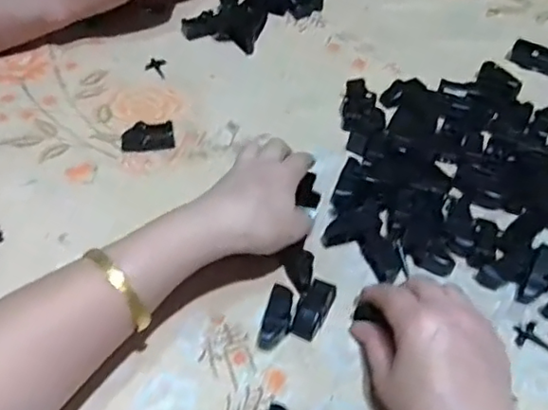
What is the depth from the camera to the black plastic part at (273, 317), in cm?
39.8
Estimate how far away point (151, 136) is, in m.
0.522
